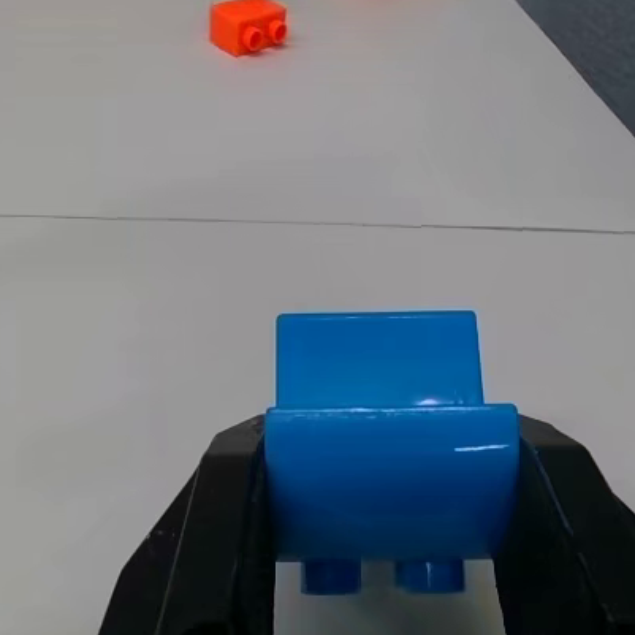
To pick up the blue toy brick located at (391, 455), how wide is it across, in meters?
0.031 m
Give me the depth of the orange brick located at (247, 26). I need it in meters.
0.315 m
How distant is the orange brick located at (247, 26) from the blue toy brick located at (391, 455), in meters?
0.307 m
